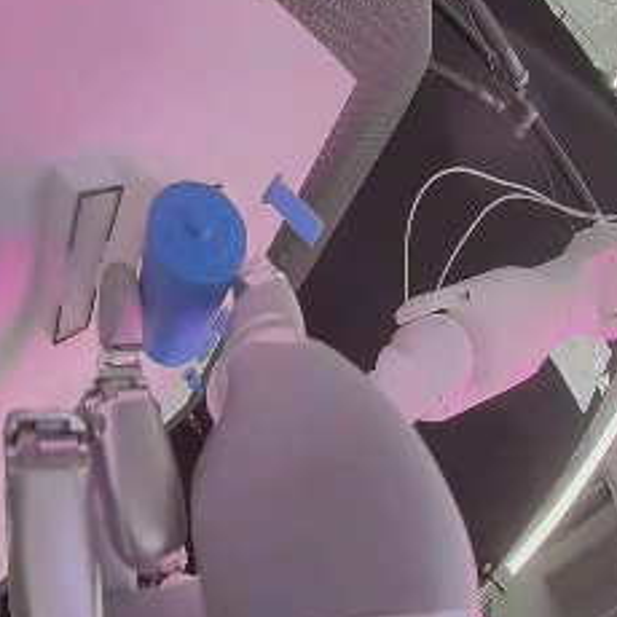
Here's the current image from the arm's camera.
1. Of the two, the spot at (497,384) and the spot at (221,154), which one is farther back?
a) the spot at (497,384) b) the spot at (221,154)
a)
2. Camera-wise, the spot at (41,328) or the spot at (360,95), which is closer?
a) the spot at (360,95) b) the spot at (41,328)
b)
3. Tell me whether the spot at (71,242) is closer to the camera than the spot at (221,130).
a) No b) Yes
b)
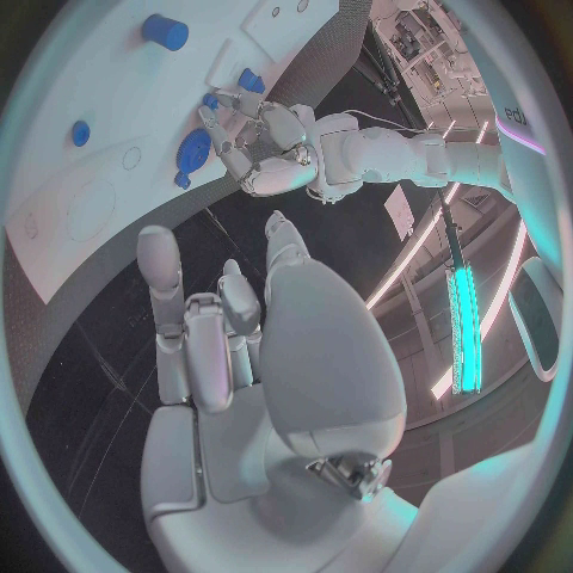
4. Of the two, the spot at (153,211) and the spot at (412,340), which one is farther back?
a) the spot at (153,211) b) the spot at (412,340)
b)
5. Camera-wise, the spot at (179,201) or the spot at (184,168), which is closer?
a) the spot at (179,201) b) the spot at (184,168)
b)
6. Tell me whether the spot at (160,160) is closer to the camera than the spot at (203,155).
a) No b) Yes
b)
